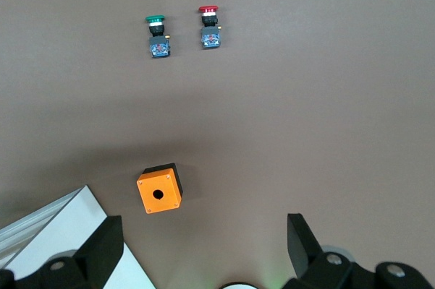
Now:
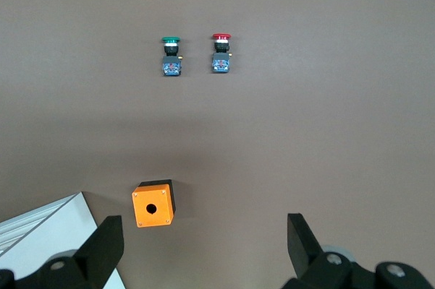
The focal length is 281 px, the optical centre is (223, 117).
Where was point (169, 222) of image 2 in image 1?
[177, 206]
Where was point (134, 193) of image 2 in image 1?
[139, 181]
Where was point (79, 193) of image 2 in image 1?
[85, 186]
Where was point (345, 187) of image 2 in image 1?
[351, 151]
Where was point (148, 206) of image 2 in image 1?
[155, 192]
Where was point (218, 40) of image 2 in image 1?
[205, 13]
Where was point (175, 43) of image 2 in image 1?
[160, 22]
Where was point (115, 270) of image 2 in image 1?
[131, 255]
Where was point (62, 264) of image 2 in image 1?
on the gripper
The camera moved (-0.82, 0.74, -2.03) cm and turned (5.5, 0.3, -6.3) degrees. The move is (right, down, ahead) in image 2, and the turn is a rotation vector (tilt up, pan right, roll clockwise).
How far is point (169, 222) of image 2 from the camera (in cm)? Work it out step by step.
Match in image 1: (177, 206)
Lens distortion: small
Without the rotation = (177, 206) rotated by (-5.5, -0.3, 6.3) degrees = (162, 231)
Disparity in y = 231 - 222 = 9 px, too small to triangulate
Depth ~ 58.6 cm
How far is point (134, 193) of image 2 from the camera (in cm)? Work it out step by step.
Match in image 1: (139, 181)
Lens distortion: small
Without the rotation = (139, 181) rotated by (-5.5, -0.3, 6.3) degrees = (127, 200)
Disparity in x = 127 - 134 = -7 px, too small to triangulate
Depth ~ 57.9 cm
